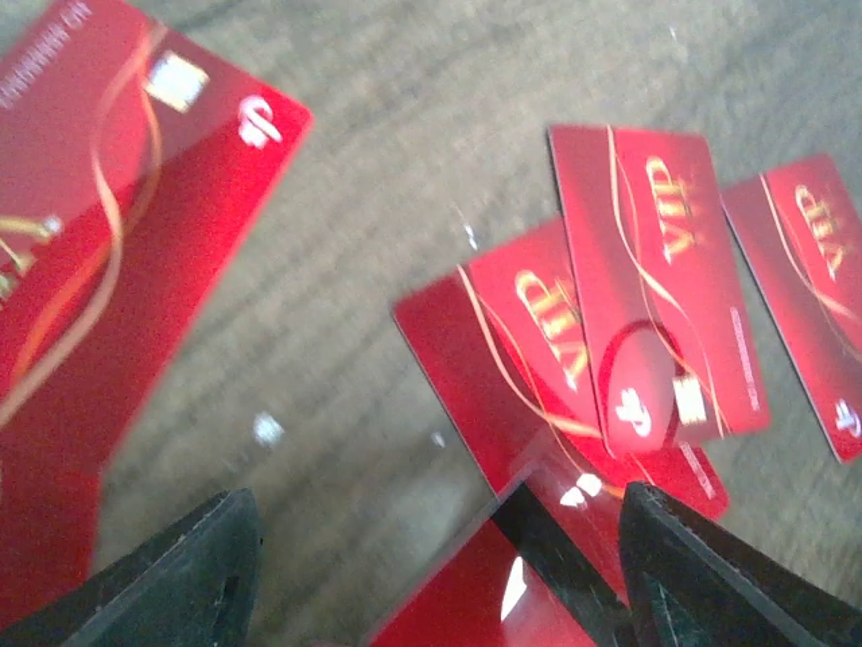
### What length does the red card at [675, 374] have?
Options: 5.5 cm | 2.3 cm | 3.6 cm | 8.6 cm
8.6 cm

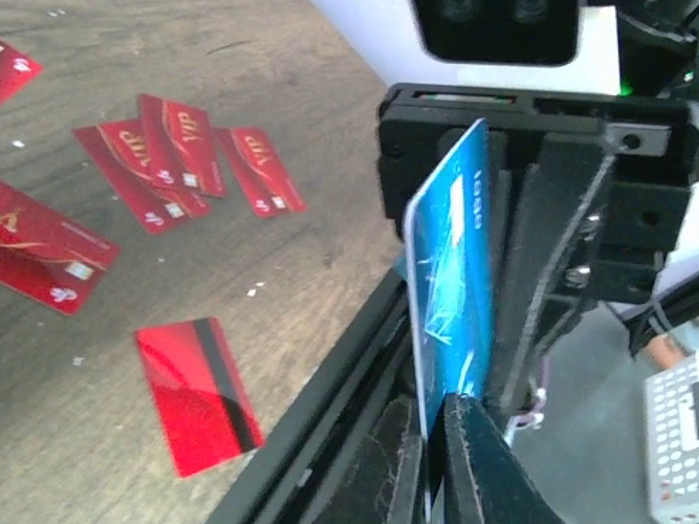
### What length does the red credit card at [208, 421] have?
Options: 4.1 cm | 17.2 cm | 8.4 cm
8.4 cm

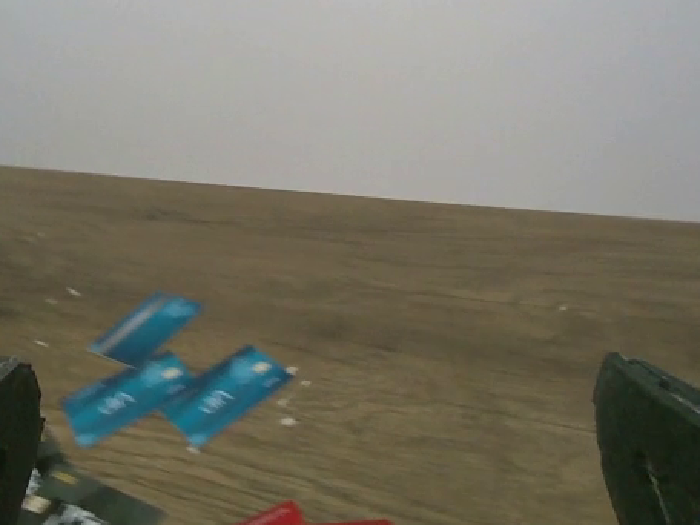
### What length does the blue card at [163, 313] have?
Options: 8.0 cm | 2.1 cm | 4.1 cm
8.0 cm

